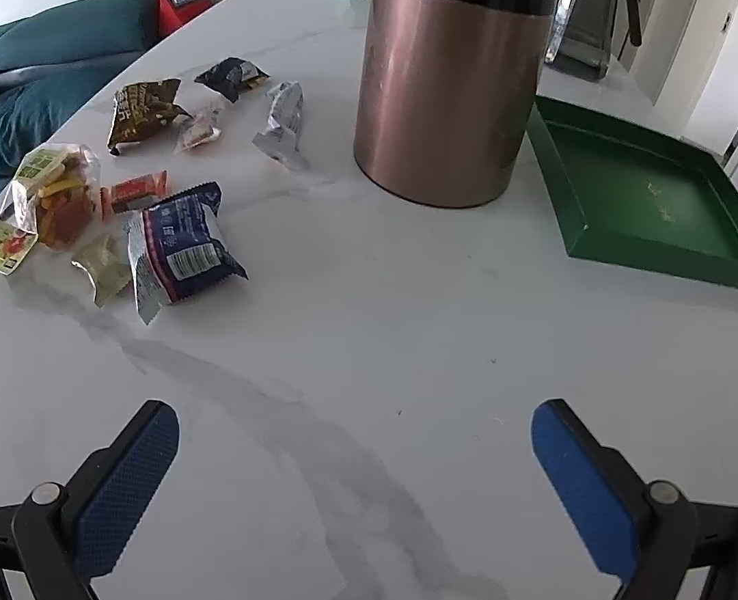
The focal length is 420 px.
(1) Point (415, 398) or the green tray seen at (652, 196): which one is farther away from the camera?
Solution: the green tray seen at (652, 196)
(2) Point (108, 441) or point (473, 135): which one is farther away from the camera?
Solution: point (473, 135)
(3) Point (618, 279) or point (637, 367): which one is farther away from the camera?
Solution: point (618, 279)
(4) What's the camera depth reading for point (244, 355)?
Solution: 24.2 cm
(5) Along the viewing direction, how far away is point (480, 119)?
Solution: 26.8 cm
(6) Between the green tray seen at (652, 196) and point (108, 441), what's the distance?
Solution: 53.0 cm
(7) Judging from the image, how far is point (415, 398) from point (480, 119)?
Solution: 19.2 cm
